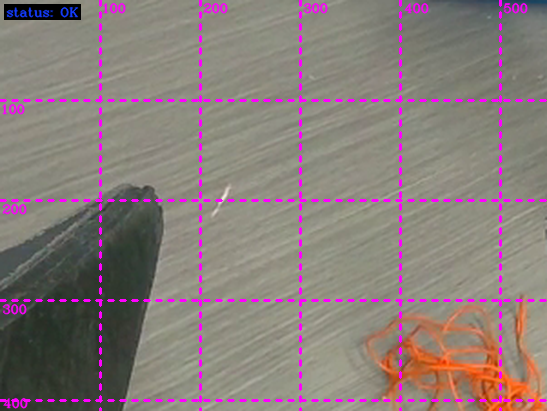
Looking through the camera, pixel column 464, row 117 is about four hundred ninety-seven millimetres away.
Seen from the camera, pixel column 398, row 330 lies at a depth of four hundred thirty-nine millimetres.
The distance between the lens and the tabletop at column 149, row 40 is five hundred fourteen millimetres.
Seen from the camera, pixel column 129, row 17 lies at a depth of five hundred twenty-two millimetres.
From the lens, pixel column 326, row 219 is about four hundred sixty-five millimetres away.
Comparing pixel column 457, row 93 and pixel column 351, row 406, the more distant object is pixel column 457, row 93.
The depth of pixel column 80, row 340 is one hundred fifteen millimetres.
